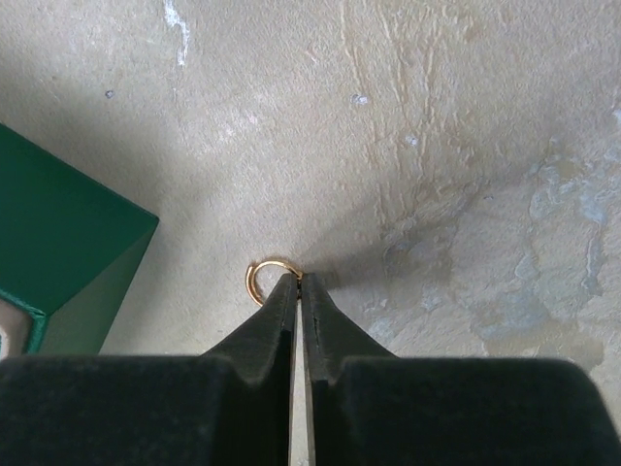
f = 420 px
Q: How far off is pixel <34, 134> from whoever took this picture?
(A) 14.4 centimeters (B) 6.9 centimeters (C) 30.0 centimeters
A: A
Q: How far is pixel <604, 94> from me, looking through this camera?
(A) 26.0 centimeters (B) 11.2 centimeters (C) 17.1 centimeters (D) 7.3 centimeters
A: B
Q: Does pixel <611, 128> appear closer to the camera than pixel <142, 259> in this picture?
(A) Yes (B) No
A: A
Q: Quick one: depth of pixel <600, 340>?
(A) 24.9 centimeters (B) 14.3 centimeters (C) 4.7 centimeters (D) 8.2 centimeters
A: B
